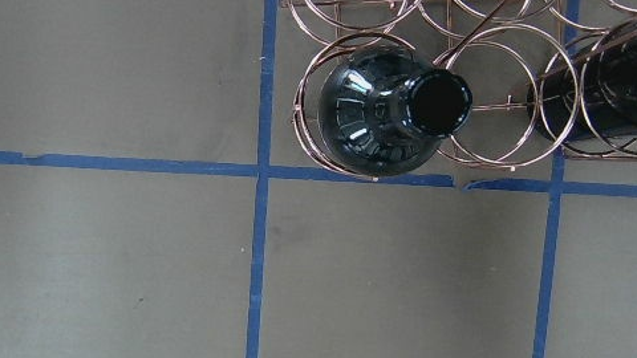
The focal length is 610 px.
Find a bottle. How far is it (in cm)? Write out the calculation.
Location: (384, 130)
Edge pixels: (357, 172), (418, 57)
Apparent size = √((418 - 357)² + (172 - 57)²) = 130 px
Physical size ≈ 6.8 cm
Distance = focal length × physical size / apparent size = 610 × 6.8 / 130 = 31.9 cm
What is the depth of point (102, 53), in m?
0.477
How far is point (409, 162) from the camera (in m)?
0.327
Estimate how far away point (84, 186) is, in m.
0.487
